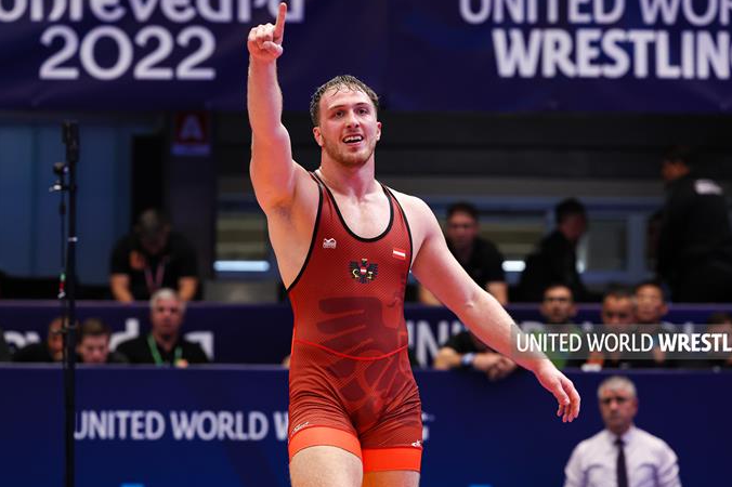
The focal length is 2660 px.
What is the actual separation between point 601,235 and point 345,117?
19.0 meters

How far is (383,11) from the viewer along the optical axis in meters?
18.2

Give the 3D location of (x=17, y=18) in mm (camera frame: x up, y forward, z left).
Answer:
(1548, 18339, 2398)

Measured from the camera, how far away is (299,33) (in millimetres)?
18236

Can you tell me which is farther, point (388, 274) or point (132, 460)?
point (132, 460)

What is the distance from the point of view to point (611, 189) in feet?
92.0

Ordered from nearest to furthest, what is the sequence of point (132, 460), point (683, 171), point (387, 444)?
point (387, 444), point (132, 460), point (683, 171)

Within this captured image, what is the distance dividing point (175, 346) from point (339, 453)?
8849mm

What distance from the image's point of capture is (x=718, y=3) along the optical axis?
18.5 meters

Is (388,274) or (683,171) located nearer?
(388,274)

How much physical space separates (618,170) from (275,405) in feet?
39.4

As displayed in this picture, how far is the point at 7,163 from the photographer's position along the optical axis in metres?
27.3

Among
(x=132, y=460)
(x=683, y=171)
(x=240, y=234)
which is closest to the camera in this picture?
(x=132, y=460)

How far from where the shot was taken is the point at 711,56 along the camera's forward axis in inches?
726

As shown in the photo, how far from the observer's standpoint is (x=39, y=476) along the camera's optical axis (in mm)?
16556

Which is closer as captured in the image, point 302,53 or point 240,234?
point 302,53

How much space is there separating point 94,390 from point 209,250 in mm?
9180

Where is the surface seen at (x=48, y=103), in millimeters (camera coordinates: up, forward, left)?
(970, 18416, 2198)

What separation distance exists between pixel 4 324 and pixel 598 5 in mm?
4690

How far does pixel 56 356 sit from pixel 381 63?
3.02 meters

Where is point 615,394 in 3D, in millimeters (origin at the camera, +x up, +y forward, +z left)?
(-907, 15978, -1499)

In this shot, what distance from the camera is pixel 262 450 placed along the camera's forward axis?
16.5m

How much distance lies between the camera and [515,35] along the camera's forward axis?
18.4 metres
